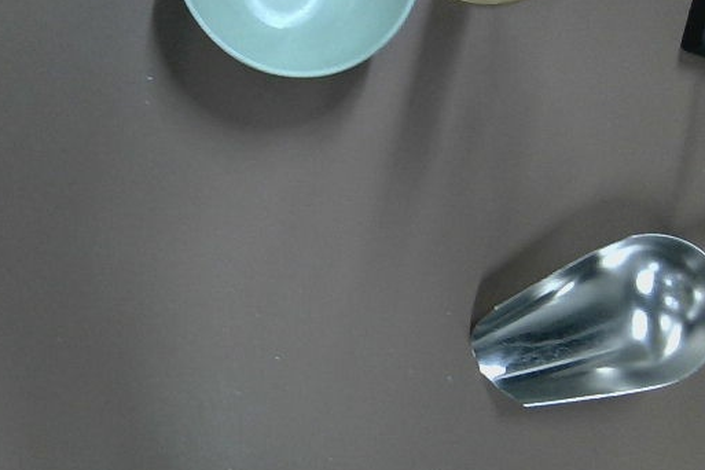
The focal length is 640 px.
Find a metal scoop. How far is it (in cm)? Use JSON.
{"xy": [613, 326], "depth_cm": 40.0}
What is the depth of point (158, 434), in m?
0.389
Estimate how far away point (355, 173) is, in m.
0.398
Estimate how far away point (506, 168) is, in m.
0.410
